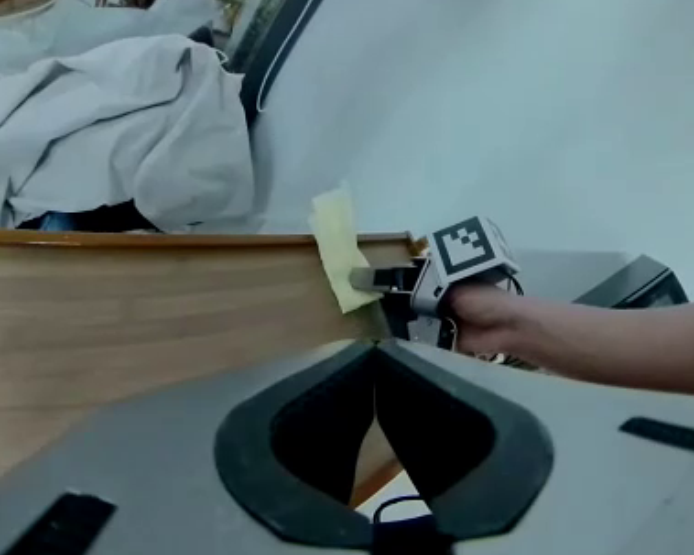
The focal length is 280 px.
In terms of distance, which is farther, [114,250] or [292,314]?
[292,314]

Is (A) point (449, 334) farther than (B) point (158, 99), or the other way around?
(B) point (158, 99)

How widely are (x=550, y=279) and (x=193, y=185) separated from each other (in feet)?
4.30

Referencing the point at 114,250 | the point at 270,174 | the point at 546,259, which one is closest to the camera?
the point at 114,250

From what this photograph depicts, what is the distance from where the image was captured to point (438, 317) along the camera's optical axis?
0.898 feet

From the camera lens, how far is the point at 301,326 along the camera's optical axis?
0.31 m

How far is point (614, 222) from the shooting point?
2.528 ft

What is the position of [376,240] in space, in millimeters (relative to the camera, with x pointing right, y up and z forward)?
(47, 58, 440)

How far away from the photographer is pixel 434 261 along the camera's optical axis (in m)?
0.27

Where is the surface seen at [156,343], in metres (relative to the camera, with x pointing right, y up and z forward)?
(-0.162, -0.063, 0.220)

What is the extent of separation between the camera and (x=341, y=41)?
353 millimetres

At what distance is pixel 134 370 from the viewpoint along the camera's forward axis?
0.20 meters

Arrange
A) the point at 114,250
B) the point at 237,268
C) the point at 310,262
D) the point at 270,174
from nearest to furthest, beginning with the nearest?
1. the point at 114,250
2. the point at 237,268
3. the point at 310,262
4. the point at 270,174

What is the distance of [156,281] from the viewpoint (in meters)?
0.24

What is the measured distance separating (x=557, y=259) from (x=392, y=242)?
0.96 m

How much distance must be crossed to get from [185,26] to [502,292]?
84.9 cm

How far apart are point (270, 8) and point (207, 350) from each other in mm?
720

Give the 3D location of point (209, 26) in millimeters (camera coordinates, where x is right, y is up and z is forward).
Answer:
(-386, 631, 498)

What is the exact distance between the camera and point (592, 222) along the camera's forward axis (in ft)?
2.72

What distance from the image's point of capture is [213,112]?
35.3cm

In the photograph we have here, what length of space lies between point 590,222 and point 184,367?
4.145 feet

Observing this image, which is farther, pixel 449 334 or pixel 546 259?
pixel 546 259

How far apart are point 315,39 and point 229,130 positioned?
24.6 centimetres
